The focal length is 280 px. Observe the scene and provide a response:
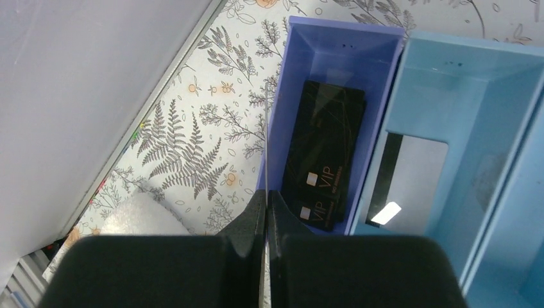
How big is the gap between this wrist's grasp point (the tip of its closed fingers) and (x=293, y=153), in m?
0.111

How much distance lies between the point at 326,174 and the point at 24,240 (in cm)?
44.0

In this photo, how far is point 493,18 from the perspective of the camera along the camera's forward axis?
8.26 inches

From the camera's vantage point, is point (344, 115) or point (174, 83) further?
point (174, 83)

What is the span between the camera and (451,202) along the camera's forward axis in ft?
0.715

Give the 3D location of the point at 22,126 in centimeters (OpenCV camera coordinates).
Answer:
(-22.7, -2.8, 24.7)

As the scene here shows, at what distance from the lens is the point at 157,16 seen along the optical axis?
267 mm

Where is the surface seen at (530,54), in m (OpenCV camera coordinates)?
(0.136, -0.054, 0.145)

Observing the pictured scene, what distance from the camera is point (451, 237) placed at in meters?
0.198

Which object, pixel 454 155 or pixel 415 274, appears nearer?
pixel 415 274

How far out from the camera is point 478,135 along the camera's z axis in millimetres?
204

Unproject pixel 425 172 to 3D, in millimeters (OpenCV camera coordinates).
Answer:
(128, 13, 231)

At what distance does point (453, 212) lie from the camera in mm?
209

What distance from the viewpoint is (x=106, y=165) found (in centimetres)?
37.3

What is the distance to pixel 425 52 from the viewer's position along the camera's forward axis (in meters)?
0.181

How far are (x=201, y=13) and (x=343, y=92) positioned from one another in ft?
0.579

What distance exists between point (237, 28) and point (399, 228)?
24.5 centimetres

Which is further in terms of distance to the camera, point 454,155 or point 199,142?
point 199,142

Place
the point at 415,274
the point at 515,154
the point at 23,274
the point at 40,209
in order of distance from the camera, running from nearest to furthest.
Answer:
the point at 415,274 < the point at 515,154 < the point at 40,209 < the point at 23,274

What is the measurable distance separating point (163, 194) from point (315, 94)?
21.4 centimetres

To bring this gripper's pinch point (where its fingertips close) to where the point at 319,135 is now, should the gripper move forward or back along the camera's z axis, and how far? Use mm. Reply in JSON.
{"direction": "forward", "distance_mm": 96}

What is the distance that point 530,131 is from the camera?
0.150 metres

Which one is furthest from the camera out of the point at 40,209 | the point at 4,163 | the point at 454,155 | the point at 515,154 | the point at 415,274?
the point at 40,209

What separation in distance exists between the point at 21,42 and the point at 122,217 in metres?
0.179

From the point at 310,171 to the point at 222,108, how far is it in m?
0.115

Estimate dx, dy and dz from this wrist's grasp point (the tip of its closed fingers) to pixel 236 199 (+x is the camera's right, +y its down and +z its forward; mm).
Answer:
(-38, 28, 149)

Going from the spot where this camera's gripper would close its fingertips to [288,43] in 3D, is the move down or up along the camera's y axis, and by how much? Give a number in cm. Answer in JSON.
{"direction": "up", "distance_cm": 9.7}
